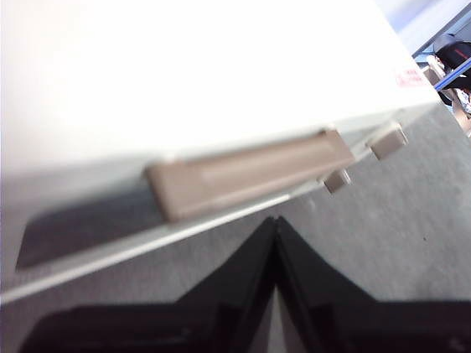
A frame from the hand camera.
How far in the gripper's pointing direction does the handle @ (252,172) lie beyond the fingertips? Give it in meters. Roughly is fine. Around 0.07 meters
